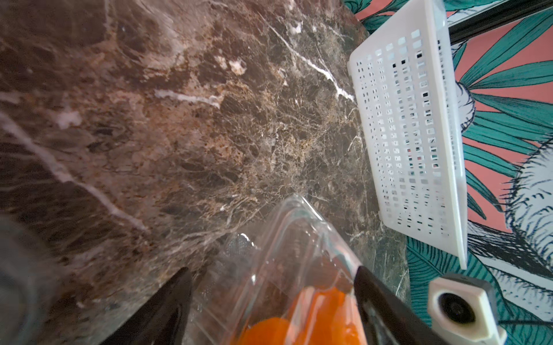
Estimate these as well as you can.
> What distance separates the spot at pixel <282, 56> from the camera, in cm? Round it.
Its depth is about 20 centimeters.
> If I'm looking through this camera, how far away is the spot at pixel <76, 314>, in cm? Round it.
Somewhere near 9 centimeters.
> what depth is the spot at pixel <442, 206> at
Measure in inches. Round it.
About 9 inches from the camera.
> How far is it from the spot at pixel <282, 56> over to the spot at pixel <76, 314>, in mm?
Around 221 millimeters, point to point.
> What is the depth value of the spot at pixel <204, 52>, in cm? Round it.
It's about 14 centimeters away.
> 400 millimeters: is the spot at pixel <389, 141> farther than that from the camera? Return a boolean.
False
